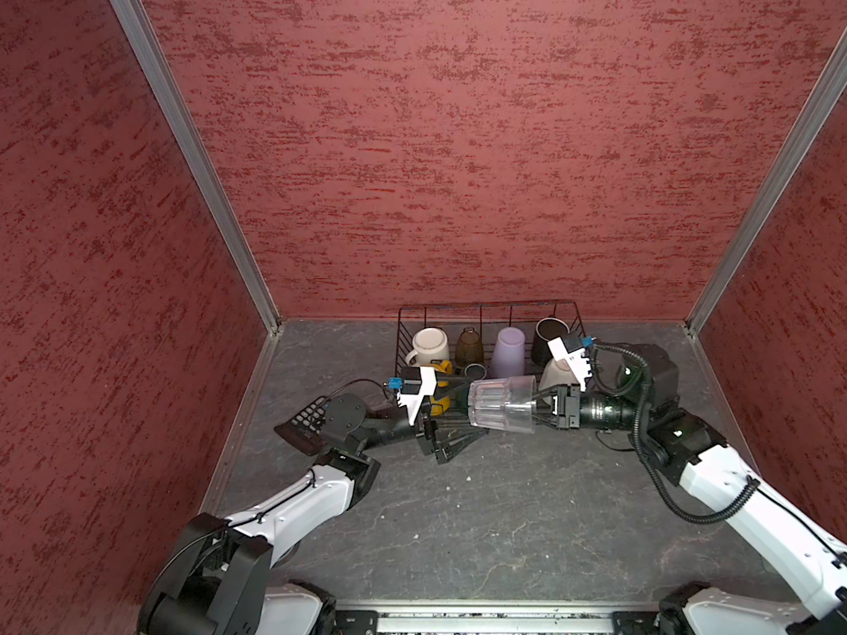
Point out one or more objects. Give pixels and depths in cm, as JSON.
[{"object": "white mug red inside", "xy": [429, 345], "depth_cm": 104.6}, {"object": "olive green glass cup", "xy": [469, 346], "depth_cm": 105.4}]
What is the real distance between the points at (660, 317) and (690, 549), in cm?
66.1
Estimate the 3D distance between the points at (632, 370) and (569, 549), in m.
0.450
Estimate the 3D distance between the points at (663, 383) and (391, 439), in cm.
39.1
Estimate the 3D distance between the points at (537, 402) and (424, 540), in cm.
38.9
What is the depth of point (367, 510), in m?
0.894
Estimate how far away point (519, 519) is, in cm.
88.8
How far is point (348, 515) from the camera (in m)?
0.890
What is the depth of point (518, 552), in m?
0.848
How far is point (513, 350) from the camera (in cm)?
98.9
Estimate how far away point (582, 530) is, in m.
0.878
